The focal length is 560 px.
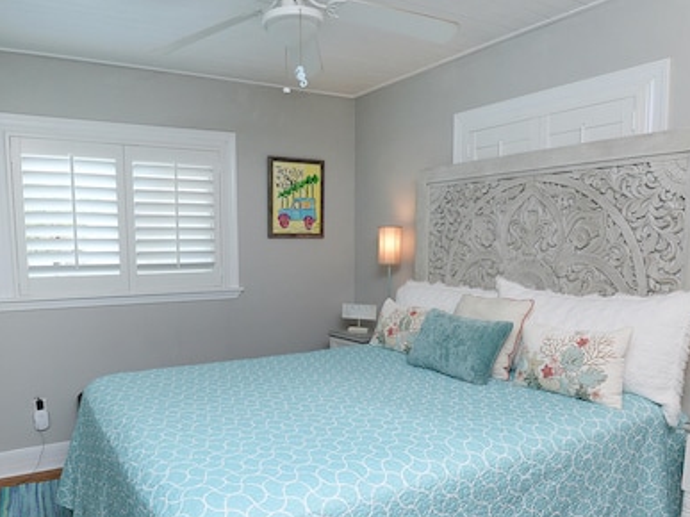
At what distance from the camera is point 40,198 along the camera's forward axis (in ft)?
11.1

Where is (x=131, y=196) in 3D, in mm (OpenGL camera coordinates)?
(-1418, 400, -3674)

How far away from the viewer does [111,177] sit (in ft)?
11.8

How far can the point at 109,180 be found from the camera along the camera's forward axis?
11.8 feet

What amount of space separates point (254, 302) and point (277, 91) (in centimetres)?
157

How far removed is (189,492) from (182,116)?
2.99 meters

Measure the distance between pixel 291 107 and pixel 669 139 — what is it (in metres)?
2.60

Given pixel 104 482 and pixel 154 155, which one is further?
pixel 154 155

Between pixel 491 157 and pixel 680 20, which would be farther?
pixel 491 157

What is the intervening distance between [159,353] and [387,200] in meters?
2.02

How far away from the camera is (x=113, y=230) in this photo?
361 centimetres

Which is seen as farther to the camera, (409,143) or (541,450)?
(409,143)

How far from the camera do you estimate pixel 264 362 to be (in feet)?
9.86

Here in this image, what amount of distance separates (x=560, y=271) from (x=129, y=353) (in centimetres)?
274

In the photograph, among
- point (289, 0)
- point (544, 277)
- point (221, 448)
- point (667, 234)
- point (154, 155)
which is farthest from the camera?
point (154, 155)

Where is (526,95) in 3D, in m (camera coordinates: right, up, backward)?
(1.00, 0.89, -3.28)

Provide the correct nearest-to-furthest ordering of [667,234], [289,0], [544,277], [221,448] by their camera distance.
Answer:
[221,448]
[289,0]
[667,234]
[544,277]

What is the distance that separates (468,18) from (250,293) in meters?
2.29

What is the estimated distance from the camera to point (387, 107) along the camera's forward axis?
14.2 feet

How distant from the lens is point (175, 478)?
4.97ft

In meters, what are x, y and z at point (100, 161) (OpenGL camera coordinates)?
(-1.56, 0.61, -3.56)

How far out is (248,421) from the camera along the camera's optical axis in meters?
2.01

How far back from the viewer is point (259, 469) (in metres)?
1.58
